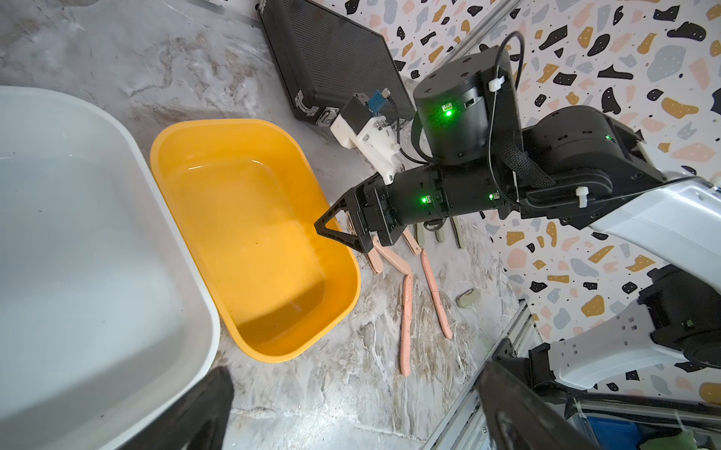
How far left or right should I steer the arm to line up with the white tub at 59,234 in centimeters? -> 25.7 left
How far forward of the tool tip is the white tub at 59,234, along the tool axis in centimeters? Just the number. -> 13.3
